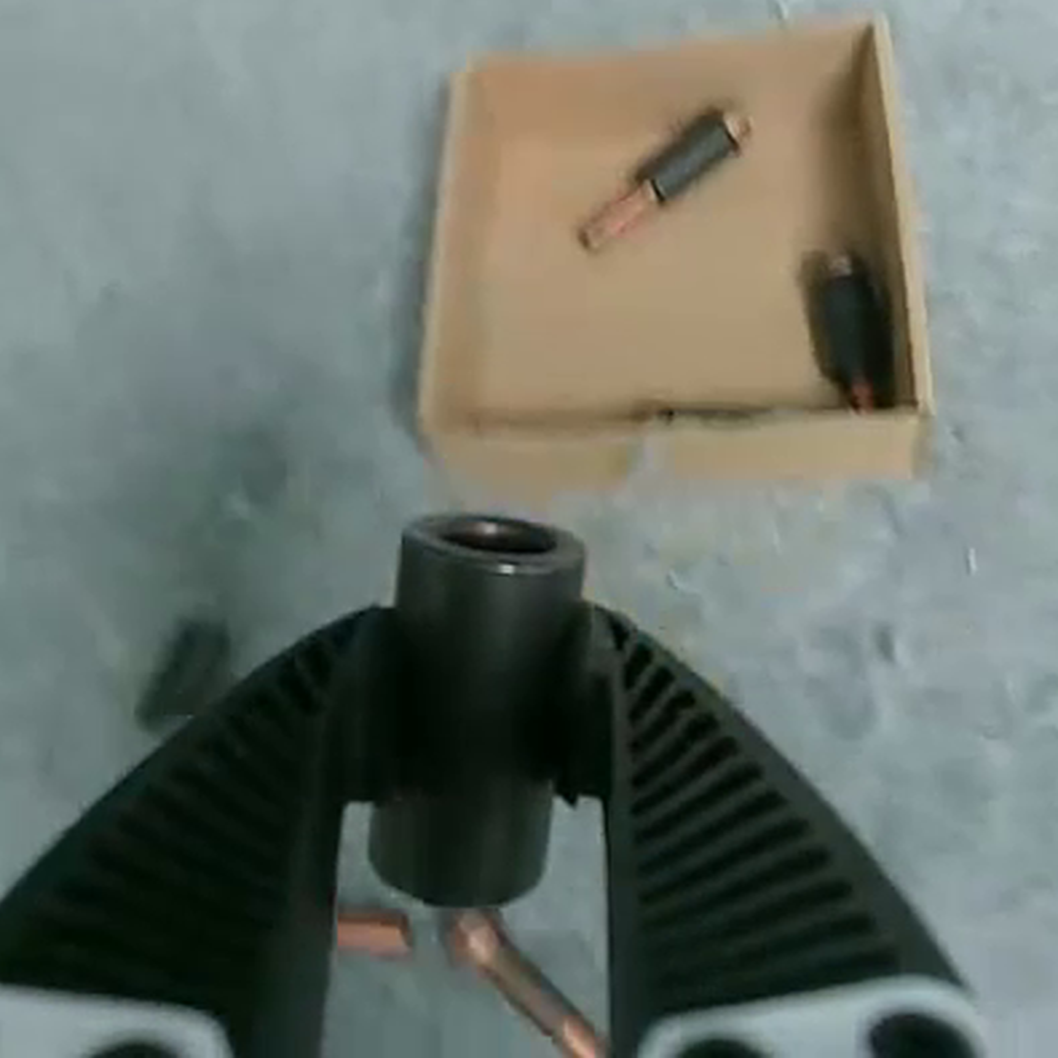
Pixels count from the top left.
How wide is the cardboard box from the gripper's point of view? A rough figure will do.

15cm.

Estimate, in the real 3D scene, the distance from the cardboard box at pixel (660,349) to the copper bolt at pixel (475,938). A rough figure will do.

20cm.

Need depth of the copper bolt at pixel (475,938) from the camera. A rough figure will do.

33cm.

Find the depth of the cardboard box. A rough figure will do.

42cm.

